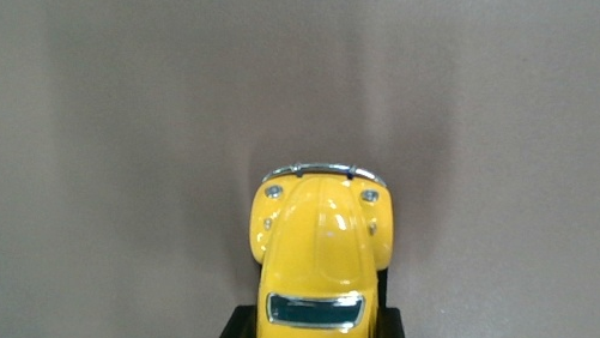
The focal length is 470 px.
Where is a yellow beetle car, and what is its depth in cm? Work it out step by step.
Pixel: (321, 217)
Opposite edges: (258, 306), (377, 306)
Size in the image = 377 − 258 = 119 px
Actual size ≈ 3.6 cm
Depth = focal length × actual size ÷ size in the image = 470 × 3.6 ÷ 119 = 14.2 cm
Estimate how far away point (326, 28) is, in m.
0.155
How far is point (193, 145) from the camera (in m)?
0.162
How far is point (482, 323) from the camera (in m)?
0.172
